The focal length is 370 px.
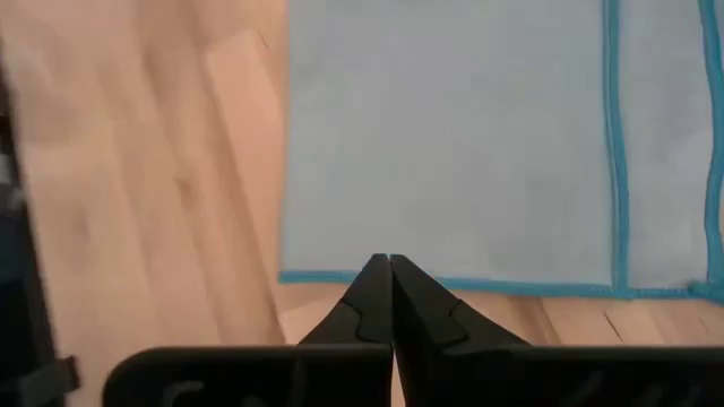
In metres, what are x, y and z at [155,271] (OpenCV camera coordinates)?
(-0.143, 0.047, 0.258)

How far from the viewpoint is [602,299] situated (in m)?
0.173

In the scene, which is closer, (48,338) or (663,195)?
(663,195)

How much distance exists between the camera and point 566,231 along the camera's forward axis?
0.181 metres

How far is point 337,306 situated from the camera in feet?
0.237

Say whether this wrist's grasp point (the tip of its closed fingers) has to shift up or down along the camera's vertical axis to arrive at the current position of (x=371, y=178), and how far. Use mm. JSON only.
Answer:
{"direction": "up", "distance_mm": 34}

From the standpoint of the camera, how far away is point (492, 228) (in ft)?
0.628

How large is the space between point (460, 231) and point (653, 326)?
9.5 cm

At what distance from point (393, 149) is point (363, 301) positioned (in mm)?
147

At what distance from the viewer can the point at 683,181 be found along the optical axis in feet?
0.549

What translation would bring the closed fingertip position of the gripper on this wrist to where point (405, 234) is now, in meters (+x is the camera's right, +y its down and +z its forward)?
(0.016, -0.002, 0.096)

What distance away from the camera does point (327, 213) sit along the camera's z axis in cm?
22.1

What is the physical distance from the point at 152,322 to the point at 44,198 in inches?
6.00

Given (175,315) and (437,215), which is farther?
(175,315)

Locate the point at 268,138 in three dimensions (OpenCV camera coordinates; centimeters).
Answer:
(-5.8, -4.3, 23.9)

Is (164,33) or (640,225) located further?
(164,33)

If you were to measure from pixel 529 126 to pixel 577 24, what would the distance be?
0.188 ft

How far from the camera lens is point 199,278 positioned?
9.69 inches

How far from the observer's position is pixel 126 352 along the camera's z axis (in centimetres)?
26.1

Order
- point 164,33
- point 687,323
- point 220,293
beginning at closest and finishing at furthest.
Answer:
point 687,323 → point 220,293 → point 164,33

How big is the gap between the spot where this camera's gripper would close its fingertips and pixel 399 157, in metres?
0.111

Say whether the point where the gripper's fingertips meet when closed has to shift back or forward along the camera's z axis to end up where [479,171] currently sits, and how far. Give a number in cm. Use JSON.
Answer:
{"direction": "forward", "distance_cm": 8.7}

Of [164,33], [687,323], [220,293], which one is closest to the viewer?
[687,323]

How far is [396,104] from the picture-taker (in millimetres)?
213

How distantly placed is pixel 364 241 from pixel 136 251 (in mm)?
174

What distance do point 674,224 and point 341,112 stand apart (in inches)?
7.04

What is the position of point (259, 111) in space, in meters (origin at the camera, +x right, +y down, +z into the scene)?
(-0.065, -0.062, 0.243)
